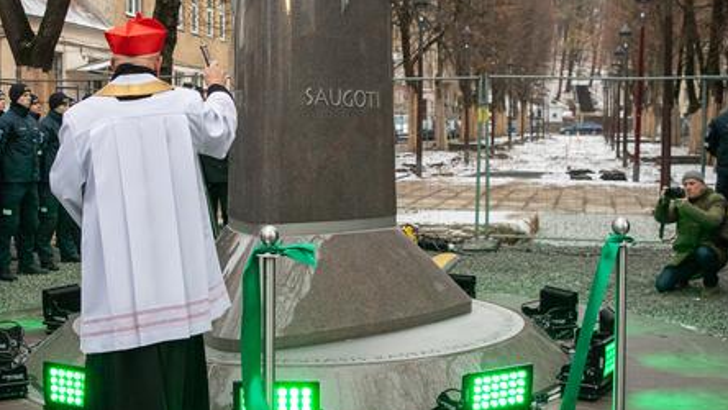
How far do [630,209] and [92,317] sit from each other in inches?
664

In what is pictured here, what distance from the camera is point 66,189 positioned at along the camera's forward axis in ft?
15.6

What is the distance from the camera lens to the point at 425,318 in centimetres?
642

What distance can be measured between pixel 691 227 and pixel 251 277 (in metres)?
7.75

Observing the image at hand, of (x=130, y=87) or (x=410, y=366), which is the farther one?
(x=410, y=366)

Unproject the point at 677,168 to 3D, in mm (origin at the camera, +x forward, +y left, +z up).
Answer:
(27850, -8567, 1015)

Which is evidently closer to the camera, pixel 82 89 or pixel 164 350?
pixel 164 350

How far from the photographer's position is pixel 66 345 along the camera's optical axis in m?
6.18

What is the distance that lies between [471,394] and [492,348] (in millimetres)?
798

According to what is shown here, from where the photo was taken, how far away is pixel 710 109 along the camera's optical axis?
30.8m

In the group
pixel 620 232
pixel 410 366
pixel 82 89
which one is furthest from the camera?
pixel 82 89

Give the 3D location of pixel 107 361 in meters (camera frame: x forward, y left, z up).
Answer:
(4.66, 1.20, -0.74)

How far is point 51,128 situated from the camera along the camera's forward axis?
12.4m

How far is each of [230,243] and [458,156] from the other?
32492 mm

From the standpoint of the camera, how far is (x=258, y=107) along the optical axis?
6303 millimetres

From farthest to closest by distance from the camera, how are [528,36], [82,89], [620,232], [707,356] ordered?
[528,36]
[82,89]
[707,356]
[620,232]

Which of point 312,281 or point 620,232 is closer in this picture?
point 620,232

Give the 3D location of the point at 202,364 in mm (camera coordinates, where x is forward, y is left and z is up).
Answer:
(5021, 814, -804)

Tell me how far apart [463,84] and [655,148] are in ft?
50.0

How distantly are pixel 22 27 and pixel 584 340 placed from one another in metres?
12.8

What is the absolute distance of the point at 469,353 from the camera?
233 inches

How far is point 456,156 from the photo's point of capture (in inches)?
1524

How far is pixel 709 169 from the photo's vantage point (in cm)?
2382
